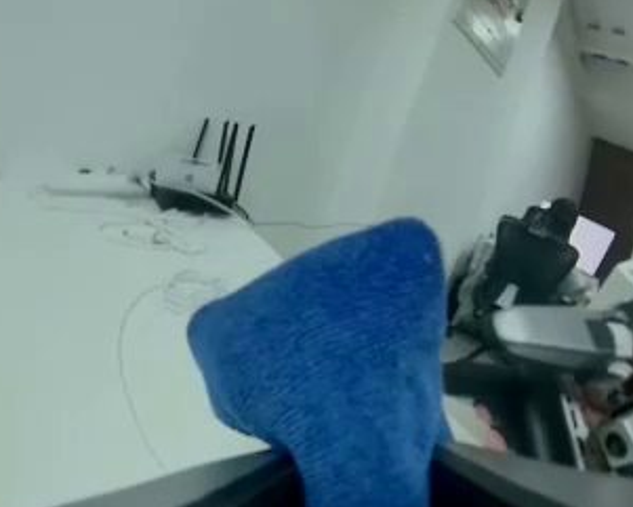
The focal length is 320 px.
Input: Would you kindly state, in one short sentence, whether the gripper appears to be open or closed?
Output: The gripper appears to be closed around the item it is holding.
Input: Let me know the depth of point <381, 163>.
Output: Around 104.4 cm.
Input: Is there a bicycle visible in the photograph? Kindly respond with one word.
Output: No
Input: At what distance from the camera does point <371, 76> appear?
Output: Around 105.3 cm.
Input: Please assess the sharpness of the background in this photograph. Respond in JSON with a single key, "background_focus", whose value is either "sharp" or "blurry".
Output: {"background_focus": "blurry"}
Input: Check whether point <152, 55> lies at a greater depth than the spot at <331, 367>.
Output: Yep.
